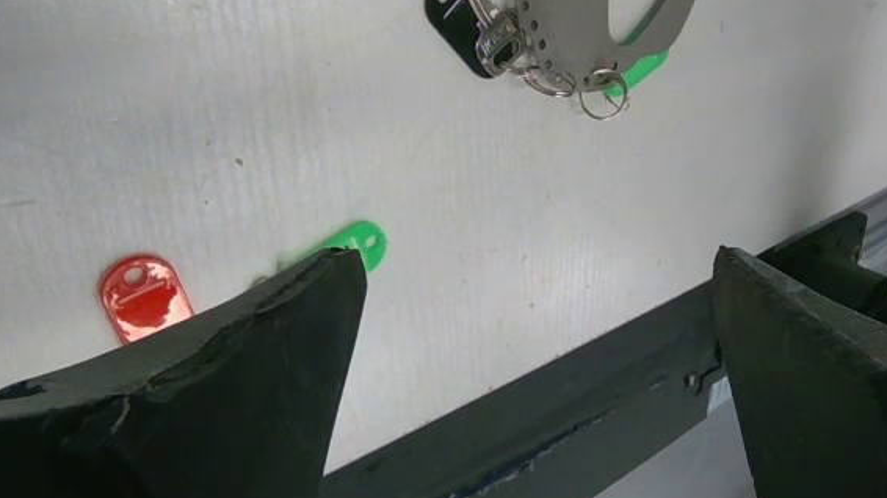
Is the red key near (146, 299) sitting left or right of the fingertips?
A: left
B: right
A
Along the approach direction, how far must the gripper still advance to reach the red key near (146, 299)?
A: 0.6 centimetres
B: 0.3 centimetres
C: 2.5 centimetres
D: 1.2 centimetres
C
